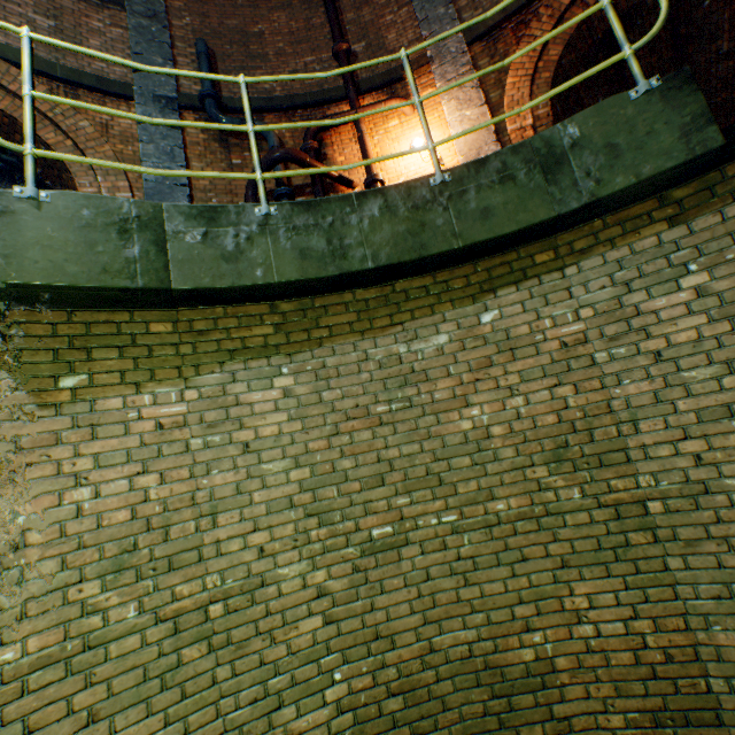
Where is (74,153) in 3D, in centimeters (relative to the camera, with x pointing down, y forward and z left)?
(-337, 579, 462)

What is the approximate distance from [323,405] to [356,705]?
2.07m

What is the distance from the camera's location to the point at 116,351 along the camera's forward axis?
2582mm

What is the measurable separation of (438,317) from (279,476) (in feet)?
5.93

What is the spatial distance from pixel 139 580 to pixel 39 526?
650 millimetres

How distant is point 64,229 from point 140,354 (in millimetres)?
894

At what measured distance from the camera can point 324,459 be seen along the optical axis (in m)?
2.86

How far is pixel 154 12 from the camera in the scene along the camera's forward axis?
22.9 ft

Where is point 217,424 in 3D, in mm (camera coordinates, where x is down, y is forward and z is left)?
(422, 2727, 1112)

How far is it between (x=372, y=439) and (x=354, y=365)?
2.03ft

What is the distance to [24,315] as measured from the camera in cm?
238

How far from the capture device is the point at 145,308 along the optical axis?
2746 millimetres

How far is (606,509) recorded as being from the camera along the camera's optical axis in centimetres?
265

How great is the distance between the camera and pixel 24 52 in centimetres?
250

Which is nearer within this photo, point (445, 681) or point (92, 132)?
point (445, 681)

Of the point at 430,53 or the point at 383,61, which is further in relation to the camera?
the point at 430,53

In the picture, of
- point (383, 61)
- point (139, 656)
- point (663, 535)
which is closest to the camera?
point (139, 656)

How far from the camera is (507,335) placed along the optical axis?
301 cm

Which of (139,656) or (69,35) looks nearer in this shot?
(139,656)

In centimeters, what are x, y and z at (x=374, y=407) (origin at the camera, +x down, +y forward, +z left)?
(32, 300, -6)

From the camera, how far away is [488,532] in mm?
2783

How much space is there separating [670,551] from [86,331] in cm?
428

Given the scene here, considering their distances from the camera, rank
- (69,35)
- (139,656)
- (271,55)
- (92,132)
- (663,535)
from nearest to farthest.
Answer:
1. (139,656)
2. (663,535)
3. (92,132)
4. (69,35)
5. (271,55)
